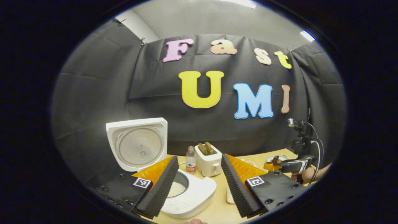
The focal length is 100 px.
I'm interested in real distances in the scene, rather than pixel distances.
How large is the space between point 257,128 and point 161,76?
3.269ft

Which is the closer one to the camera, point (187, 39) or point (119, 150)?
point (119, 150)

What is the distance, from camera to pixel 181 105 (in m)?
0.77

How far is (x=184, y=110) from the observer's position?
776 millimetres

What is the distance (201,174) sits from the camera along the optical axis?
0.54m

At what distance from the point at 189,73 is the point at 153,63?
41.1cm

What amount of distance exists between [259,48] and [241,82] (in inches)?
22.01

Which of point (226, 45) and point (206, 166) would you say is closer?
point (206, 166)

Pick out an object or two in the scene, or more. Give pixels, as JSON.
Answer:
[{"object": "white rice cooker", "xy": [189, 194]}]

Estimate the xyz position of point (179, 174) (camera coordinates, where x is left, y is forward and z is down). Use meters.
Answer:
(0.089, 0.374, 0.320)

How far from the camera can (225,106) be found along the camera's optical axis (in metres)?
0.76

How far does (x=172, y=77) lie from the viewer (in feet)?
2.51

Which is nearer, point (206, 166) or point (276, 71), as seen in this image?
point (206, 166)

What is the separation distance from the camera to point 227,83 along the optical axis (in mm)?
748

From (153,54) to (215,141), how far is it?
3.715 ft

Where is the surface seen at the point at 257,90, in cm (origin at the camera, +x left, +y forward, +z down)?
(-50.5, 72.7, -22.7)

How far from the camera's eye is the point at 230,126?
771mm

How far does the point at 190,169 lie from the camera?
1.791 ft
